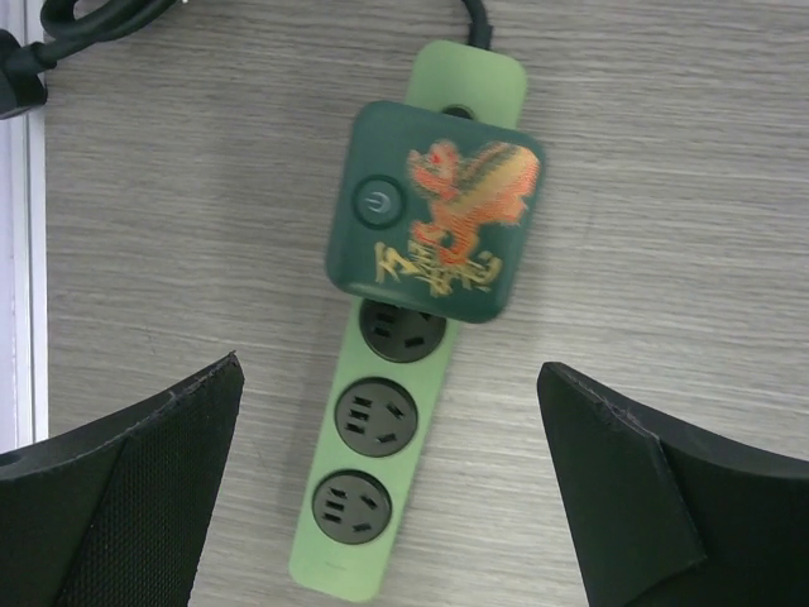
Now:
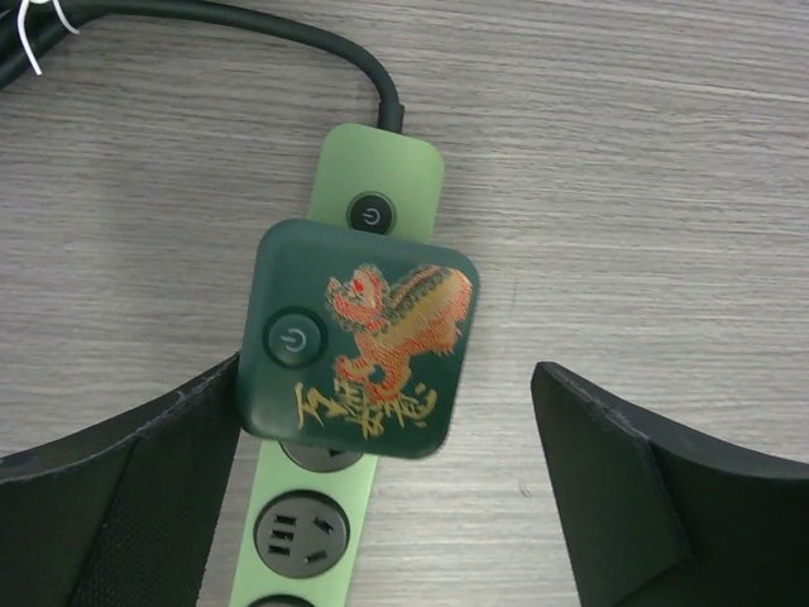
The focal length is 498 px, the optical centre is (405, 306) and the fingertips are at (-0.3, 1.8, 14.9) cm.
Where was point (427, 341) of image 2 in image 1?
[494, 212]
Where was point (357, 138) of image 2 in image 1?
[447, 53]
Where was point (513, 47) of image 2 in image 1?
out of view
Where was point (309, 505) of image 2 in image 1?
[384, 391]
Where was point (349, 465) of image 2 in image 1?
[422, 359]
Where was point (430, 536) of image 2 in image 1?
[493, 446]
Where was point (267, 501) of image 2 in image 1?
[347, 384]
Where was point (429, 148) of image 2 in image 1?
[513, 62]
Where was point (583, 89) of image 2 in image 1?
[678, 9]
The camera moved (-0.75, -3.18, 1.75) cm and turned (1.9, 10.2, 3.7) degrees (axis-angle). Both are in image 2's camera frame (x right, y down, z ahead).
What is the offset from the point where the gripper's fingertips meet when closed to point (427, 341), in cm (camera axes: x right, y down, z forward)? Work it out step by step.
Match in image 1: (494, 212)
Lens distortion: small
Without the rotation = (494, 212) rotated by (-1.9, -10.2, -3.7) degrees = (399, 228)
Disparity in y = 228 - 341 = -113 px
Pixels from centre = 228 - 306 = -78 px
Depth = (focal length × move down - pixels from centre × move ahead) / disparity = (498 × (-3.18) - (-78) × 1.75) / (-113) = (-1583.64 - (-136.5)) / (-113) = -1447.14 / (-113) = 12.8 cm
Right of the camera = (x - centre x) × depth / focal length = (427 - 405) × 12.8 / 498 = 0.6 cm
Down from the camera = (y - centre y) × depth / focal length = (341 - 306) × 12.8 / 498 = 0.9 cm
From the fingertips = (right, down, depth) - fingertips = (0.6, 0.9, 12.8) - (-0.3, 1.8, 14.9) = (0.9, -0.9, -2.1) cm
Is that point where the fingertips would close? no
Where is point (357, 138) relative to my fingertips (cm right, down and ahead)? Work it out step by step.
Match in image 1: (447, 53)
Lens distortion: small
Without the rotation = (447, 53) rotated by (-1.9, -10.2, -3.7) degrees = (342, 73)
Disparity in y = 73 - 138 = -65 px
Pixels from centre = 73 - 306 = -233 px
Depth = (focal length × move down - pixels from centre × move ahead) / disparity = (498 × (-3.18) - (-233) × 1.75) / (-65) = (-1583.64 - (-407.75)) / (-65) = -1175.89 / (-65) = 18.1 cm
Right of the camera = (x - centre x) × depth / focal length = (357 - 405) × 18.1 / 498 = -1.7 cm
Down from the camera = (y - centre y) × depth / focal length = (138 - 306) × 18.1 / 498 = -6.1 cm
From the fingertips = (right, down, depth) - fingertips = (-1.7, -6.1, 18.1) - (-0.3, 1.8, 14.9) = (-1.4, -7.9, 3.2) cm
Is that point where the fingertips would close? no
